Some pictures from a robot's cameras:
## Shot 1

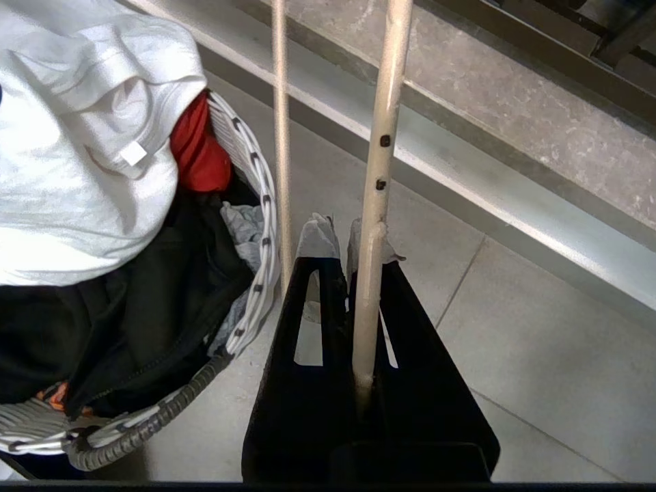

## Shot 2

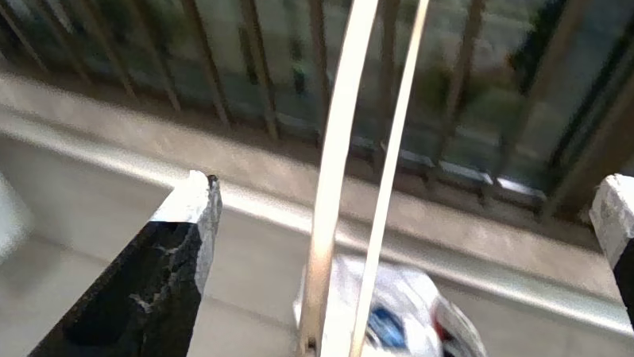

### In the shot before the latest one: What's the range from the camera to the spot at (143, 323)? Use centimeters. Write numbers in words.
thirty-four centimetres

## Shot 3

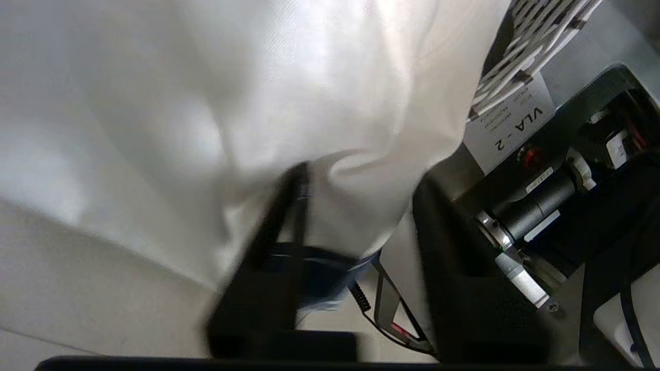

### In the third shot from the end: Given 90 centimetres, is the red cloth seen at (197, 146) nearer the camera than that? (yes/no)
yes

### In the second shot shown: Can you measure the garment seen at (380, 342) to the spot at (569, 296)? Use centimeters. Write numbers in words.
fifty-nine centimetres

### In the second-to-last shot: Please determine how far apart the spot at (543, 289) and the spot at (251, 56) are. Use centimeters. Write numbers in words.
eighty-four centimetres

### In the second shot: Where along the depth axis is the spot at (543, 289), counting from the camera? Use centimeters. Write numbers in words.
one hundred seventeen centimetres

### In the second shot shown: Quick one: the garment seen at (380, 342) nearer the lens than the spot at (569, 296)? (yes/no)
yes

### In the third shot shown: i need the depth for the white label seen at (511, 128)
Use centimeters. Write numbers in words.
thirty-six centimetres

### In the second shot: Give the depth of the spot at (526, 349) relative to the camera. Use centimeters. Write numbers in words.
one hundred twenty-two centimetres

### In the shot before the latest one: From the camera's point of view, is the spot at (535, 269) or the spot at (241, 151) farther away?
the spot at (241, 151)

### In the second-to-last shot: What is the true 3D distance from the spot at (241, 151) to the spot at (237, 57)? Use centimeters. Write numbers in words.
twenty-seven centimetres

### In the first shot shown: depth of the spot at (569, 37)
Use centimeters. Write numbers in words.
forty-three centimetres

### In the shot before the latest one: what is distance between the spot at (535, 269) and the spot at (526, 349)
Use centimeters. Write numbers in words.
twenty-nine centimetres

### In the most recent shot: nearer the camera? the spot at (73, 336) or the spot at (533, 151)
the spot at (533, 151)

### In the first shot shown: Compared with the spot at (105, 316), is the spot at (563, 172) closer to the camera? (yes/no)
no

